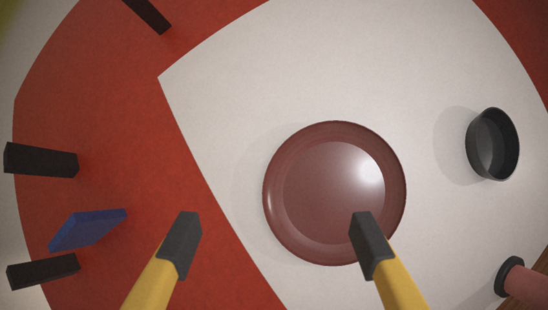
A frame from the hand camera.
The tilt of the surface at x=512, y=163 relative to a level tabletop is 81°.
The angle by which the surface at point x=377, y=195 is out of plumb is 90°.
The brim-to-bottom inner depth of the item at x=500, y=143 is 3.6 cm.
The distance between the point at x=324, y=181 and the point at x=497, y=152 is 34.6 cm.
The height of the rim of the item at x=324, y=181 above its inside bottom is 2.1 cm.
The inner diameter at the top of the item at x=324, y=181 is 21.0 cm.
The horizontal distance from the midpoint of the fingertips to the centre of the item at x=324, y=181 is 4.8 cm.
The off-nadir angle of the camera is 12°.
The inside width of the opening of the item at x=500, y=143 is 12.1 cm.
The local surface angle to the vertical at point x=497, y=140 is 90°.
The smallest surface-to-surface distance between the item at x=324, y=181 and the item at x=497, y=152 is 13.8 cm.
